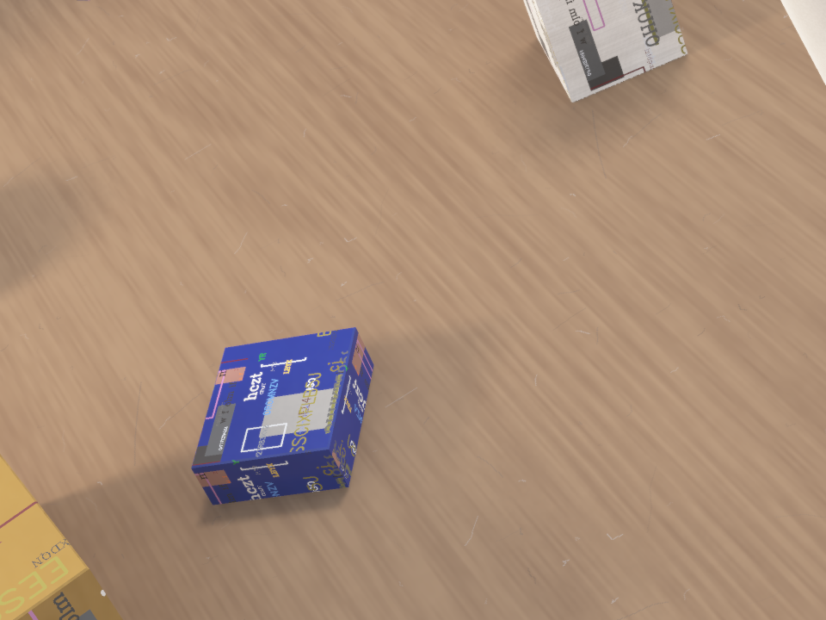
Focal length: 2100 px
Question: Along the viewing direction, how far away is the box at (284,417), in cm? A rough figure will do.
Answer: The camera is separated from the box at (284,417) by 97 cm.

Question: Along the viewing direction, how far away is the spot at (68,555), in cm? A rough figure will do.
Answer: The camera is separated from the spot at (68,555) by 86 cm.

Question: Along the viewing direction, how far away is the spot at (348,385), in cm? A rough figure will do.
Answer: The camera is separated from the spot at (348,385) by 98 cm.

